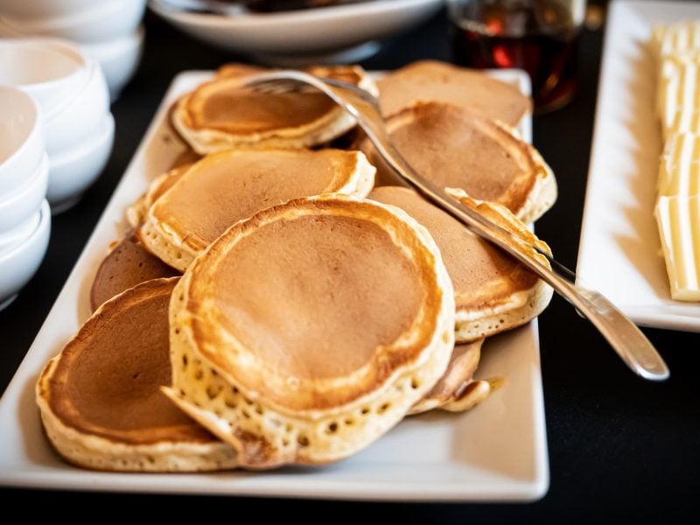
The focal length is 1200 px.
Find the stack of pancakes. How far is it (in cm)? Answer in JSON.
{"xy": [303, 279], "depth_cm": 43.6}
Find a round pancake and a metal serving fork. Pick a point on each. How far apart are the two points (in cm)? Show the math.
Round pancake: pixel (311, 331), depth ≈ 42.2 cm
Metal serving fork: pixel (476, 221), depth ≈ 46.8 cm
Difference across the image ≈ 7.5 cm
Depth difference = 46.8 − 42.2 = 4.6 cm
Distance = √(difference across the image² + depth difference²) = √(7.5² + 4.6²) = 8.8 cm
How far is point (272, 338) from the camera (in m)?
0.419
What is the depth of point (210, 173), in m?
0.511
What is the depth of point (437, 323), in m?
0.421
